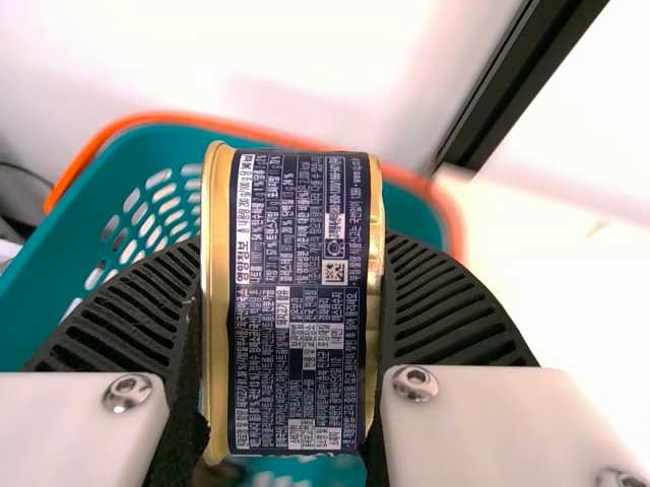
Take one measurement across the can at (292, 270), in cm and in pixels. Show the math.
Physical span: about 8.3 cm
Edges: (291, 454), (293, 151)
Apparent span = sqrt((293 - 291)^2 + (454 - 151)^2) = 303 px
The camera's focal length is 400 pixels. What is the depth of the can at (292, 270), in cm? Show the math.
Distance = focal length * physical span / apparent span = 400 * 8.3 / 303 = 11.0 cm
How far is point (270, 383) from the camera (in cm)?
10.6
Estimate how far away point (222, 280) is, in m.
0.104
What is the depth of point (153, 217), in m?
0.337
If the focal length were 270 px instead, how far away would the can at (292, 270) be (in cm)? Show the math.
Distance = focal length * physical span / apparent span = 270 * 8.3 / 303 = 7.4 cm
